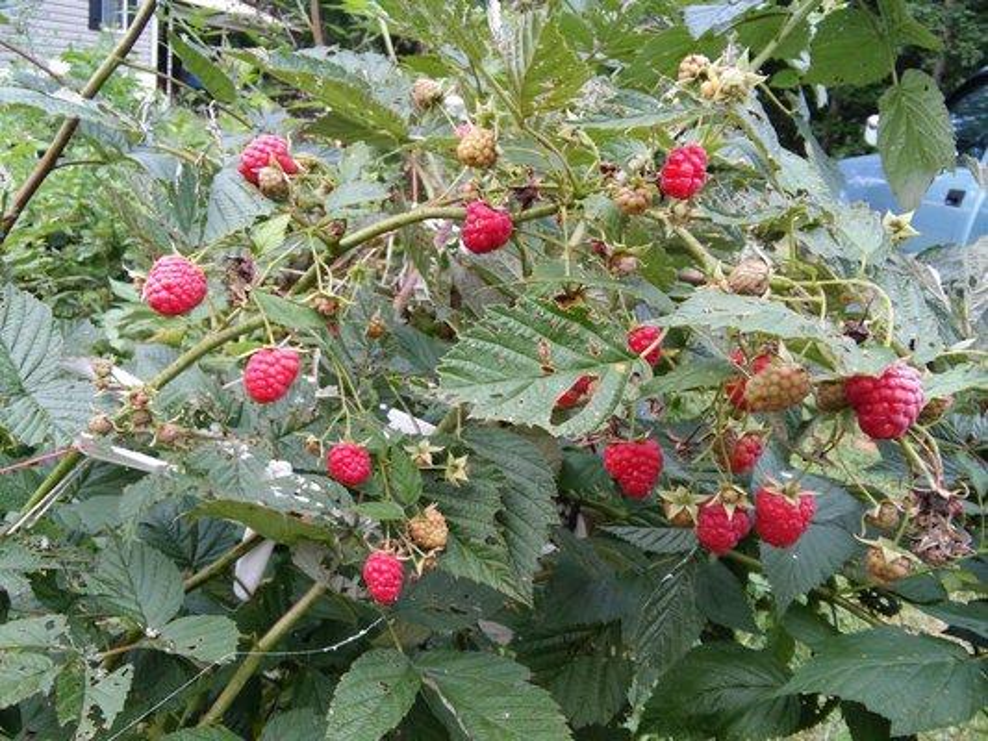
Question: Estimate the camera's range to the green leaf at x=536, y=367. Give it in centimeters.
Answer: Around 48.3 cm.

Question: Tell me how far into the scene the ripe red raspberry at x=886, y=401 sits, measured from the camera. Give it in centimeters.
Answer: 44.7 cm or so.

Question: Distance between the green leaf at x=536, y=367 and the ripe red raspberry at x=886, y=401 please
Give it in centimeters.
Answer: roughly 9.8 cm

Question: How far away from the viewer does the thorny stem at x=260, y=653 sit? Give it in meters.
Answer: Close to 0.571 m.

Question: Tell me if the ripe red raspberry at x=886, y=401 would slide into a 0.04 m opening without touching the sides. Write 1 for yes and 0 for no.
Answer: 1

